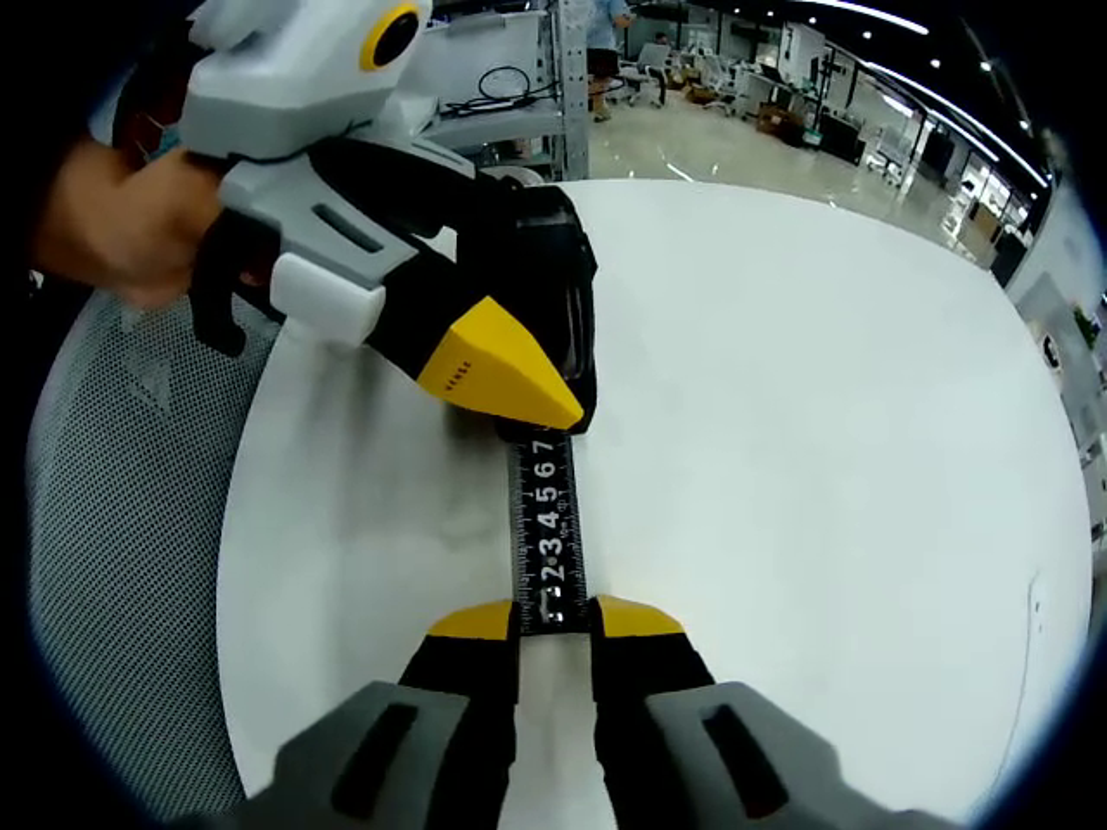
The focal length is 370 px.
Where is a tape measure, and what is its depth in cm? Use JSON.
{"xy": [550, 592], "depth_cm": 11.1}
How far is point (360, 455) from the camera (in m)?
0.16
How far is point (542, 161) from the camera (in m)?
1.58
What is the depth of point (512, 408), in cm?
10.7
